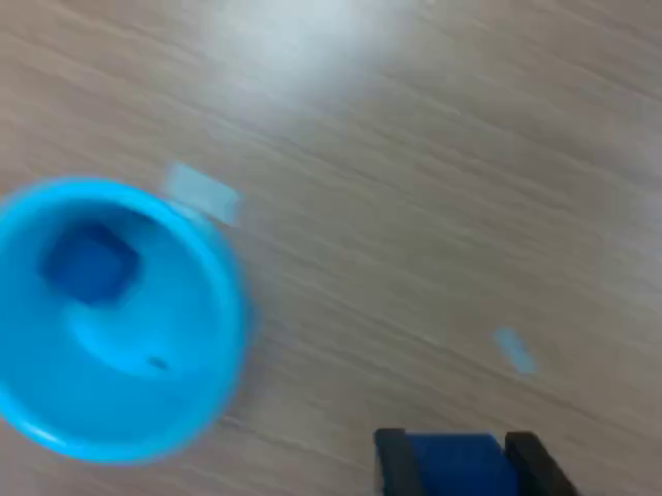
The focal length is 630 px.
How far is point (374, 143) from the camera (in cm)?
28.8
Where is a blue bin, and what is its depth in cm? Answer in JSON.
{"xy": [116, 379], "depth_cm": 28.6}
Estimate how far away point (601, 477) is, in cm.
30.5
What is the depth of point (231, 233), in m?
0.295
